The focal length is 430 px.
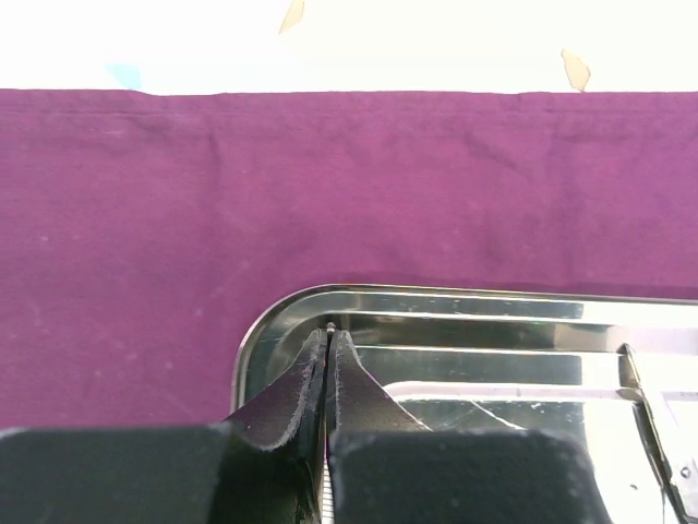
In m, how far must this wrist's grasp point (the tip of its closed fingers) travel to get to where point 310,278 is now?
0.02

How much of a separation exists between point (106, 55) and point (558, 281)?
7.35 inches

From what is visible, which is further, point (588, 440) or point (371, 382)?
point (588, 440)

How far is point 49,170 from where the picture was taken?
148 mm

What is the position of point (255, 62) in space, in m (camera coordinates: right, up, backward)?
(-0.038, 0.076, -0.158)

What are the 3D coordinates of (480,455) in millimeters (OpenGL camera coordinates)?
(9, -14, -32)

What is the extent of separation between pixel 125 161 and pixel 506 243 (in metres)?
0.14

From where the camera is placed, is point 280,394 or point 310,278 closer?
point 280,394

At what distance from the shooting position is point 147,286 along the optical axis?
0.15 metres

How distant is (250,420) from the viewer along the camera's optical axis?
73 mm

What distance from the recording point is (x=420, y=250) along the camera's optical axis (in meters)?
0.15

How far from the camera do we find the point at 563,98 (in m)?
0.16

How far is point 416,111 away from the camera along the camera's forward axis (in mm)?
158

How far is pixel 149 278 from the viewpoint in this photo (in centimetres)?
14.8

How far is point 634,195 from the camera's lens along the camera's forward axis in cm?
16.3

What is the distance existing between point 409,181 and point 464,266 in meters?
0.04

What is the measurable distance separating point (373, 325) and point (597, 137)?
11.3 cm

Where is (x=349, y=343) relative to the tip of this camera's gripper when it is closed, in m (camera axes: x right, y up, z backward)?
(0.006, 0.001, 0.022)

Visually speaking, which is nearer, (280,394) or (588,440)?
(280,394)

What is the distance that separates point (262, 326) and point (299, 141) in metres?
0.07

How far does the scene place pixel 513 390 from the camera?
149 millimetres

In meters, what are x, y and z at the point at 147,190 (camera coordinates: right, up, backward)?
(-0.074, 0.027, -0.150)

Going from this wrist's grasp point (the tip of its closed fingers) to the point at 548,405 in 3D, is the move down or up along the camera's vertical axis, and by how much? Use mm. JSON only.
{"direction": "down", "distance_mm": 25}

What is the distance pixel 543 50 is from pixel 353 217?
10.2cm

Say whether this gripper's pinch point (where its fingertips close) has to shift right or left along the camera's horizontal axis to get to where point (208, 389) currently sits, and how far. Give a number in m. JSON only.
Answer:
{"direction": "left", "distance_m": 0.043}
